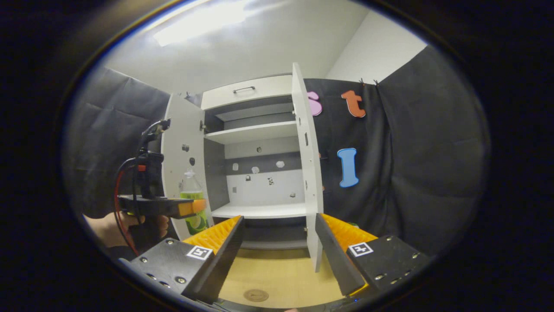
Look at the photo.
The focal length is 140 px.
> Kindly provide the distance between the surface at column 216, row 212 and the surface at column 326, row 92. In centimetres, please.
121.7 centimetres
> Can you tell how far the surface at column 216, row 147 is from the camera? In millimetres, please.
778 millimetres
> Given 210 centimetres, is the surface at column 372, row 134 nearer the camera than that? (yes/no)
Yes
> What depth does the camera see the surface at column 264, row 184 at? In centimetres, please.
87.6 centimetres
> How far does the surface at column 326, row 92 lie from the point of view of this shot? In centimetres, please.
95.3 centimetres
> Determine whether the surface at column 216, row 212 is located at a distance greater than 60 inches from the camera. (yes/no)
No
